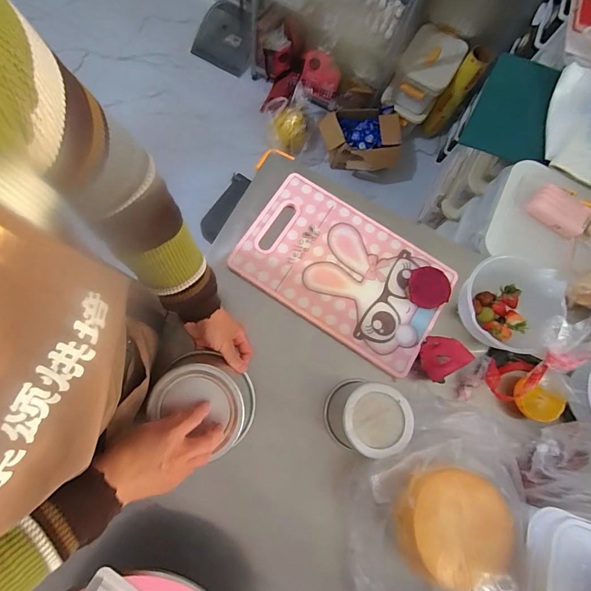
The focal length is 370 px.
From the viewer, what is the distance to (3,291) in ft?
0.754

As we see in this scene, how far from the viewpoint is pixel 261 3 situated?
1.285 m

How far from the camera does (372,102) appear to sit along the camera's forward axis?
1.494m

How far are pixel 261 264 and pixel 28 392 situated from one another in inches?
16.55

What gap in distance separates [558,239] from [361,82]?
1066 millimetres

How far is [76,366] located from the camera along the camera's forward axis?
0.280 m

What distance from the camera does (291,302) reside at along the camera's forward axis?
63.2 centimetres

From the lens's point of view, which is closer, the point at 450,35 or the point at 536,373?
the point at 536,373

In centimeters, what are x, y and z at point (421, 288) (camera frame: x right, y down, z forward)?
(21.7, -1.3, 65.9)

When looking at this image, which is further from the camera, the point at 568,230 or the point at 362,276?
the point at 568,230

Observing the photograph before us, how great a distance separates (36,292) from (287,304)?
42.2 centimetres

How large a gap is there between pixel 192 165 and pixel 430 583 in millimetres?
1373

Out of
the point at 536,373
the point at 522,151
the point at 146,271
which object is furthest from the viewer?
the point at 522,151

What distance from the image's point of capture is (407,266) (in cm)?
67.5

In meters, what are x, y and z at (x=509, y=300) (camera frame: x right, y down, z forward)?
(0.364, 0.007, 0.659)

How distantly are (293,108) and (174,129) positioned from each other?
1.572 feet

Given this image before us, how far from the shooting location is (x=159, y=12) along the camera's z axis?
162.1 centimetres

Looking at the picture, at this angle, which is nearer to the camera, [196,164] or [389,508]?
[389,508]

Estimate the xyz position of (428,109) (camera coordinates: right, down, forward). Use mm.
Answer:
(506, -710, 1433)

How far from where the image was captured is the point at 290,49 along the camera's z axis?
54.89 inches

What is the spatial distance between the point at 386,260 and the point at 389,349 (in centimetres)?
15.8

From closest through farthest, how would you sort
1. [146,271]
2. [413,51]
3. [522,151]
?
[146,271], [522,151], [413,51]

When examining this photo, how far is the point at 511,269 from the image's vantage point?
0.646m
